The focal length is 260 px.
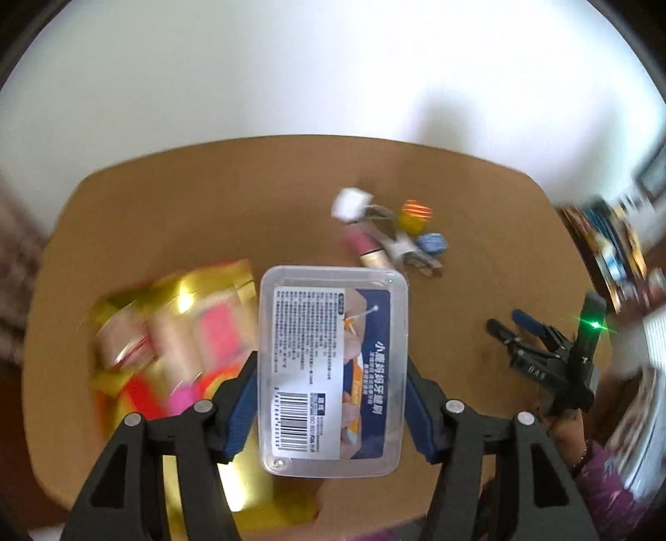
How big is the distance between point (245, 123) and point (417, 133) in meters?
0.35

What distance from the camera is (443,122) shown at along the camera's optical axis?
0.42m

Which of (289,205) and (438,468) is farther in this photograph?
(289,205)

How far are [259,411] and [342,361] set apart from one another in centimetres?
3.9

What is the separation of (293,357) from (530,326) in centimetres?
25.2

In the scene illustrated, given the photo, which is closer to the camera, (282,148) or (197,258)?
(197,258)

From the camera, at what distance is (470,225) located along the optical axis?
0.32 m

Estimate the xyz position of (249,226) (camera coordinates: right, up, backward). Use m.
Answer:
(-0.097, 0.073, -0.290)

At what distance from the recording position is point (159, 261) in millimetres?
254

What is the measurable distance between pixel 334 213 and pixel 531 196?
452 mm

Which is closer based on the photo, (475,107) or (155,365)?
(155,365)

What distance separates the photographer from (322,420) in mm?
89

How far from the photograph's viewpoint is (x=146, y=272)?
0.805 feet

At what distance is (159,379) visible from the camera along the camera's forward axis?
18.0 centimetres

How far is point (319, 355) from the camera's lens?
0.313 feet

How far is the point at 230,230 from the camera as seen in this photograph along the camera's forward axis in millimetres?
284

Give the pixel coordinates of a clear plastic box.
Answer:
(329, 316)

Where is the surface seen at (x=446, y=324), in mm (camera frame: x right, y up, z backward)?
(122, -40, -247)
